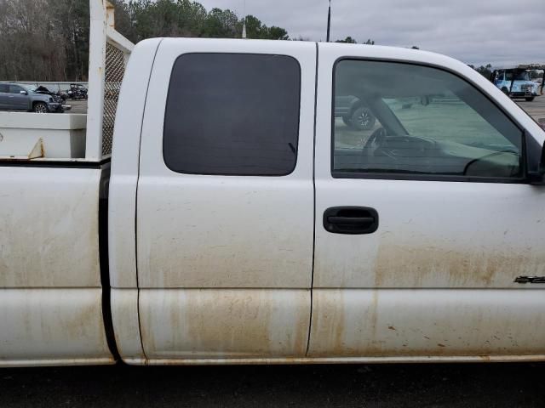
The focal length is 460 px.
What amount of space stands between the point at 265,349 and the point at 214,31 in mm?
73179

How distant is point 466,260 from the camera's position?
2213 mm

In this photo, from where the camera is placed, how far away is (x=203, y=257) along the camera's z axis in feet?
7.02

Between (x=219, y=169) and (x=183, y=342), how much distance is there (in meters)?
0.86

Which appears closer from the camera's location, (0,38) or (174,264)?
(174,264)

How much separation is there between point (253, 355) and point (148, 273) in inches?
26.5

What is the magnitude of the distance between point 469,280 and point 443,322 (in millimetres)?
242

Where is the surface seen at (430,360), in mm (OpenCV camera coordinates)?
(809, 804, 2361)

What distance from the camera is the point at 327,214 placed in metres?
2.14

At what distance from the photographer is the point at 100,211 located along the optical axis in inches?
84.0

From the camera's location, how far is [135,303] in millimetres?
2172

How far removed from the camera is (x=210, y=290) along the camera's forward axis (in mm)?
2195

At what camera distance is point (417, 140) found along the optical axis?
2389 millimetres

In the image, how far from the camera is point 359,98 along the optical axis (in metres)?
2.37

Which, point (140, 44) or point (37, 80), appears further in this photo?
point (37, 80)

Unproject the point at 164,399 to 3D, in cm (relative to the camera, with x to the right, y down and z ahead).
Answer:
(-62, 113, 266)

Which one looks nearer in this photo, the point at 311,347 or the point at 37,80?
the point at 311,347

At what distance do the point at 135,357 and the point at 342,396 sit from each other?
1.23 meters

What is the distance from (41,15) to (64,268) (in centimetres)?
7026

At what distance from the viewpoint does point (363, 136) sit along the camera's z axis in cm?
236

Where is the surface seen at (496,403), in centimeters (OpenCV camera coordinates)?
(129, 115, 266)
